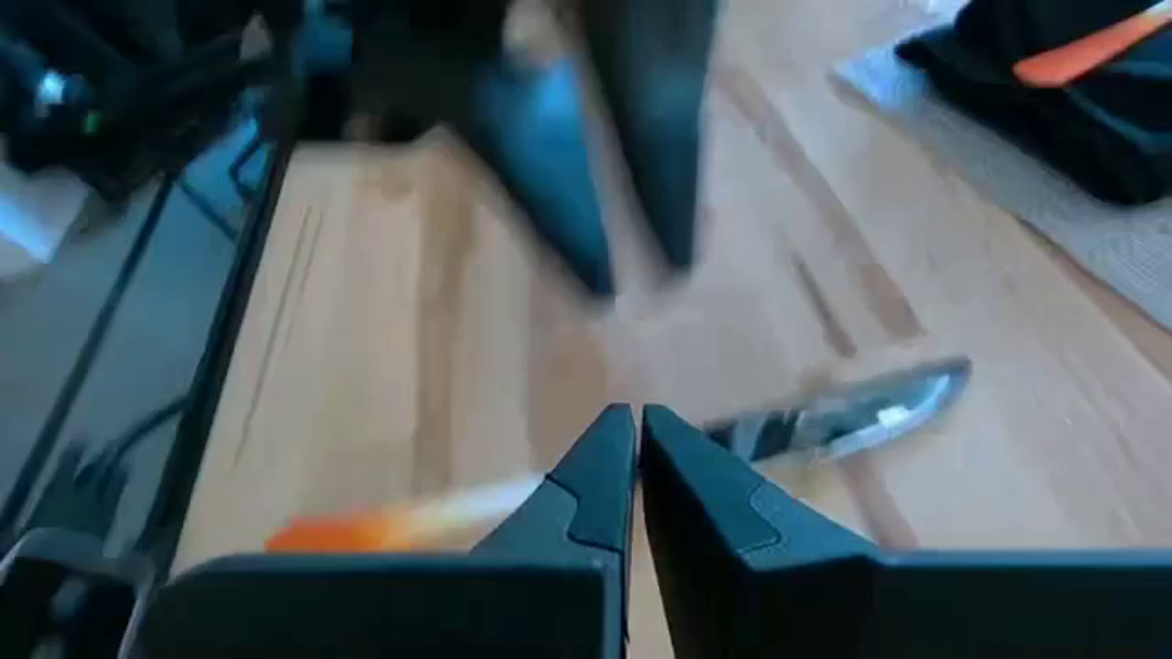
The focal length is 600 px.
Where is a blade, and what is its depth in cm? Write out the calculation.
Location: (856, 418)
Opposite edges: (837, 390), (855, 451)
Apparent span = sqrt((855 - 837)^2 + (451 - 390)^2) = 64 px
True span: about 1.9 cm
Distance = focal length * true span / apparent span = 600 * 1.9 / 64 = 17.8 cm
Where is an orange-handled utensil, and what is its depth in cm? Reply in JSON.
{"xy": [1052, 70], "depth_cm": 21.5}
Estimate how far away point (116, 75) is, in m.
0.496
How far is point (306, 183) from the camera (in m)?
0.357
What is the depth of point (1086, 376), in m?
0.162
